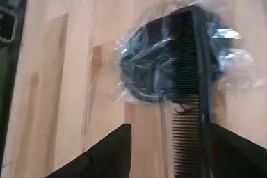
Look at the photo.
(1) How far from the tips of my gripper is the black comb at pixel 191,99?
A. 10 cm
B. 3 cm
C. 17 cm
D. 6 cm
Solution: D
